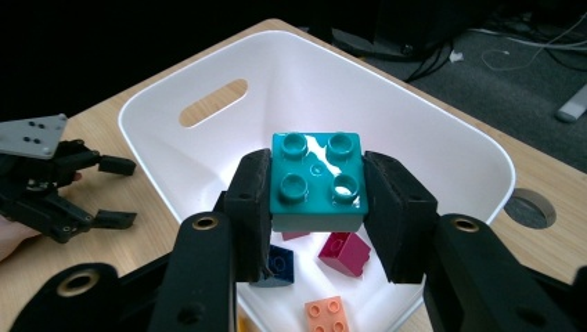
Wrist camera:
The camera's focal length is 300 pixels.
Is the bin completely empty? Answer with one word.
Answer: No
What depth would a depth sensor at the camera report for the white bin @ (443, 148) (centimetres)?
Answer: 23 cm
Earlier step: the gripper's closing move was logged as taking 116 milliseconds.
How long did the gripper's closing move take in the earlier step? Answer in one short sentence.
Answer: The closing move took 116 milliseconds.
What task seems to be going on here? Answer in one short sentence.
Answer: The gripper seems to be moving a toy building block into or out of a bin.
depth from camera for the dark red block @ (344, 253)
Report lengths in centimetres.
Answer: 27 cm
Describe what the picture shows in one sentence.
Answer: A black gripper holds a teal building block above a white bin on a wooden table, with a few other coloured blocks lying inside the bin.
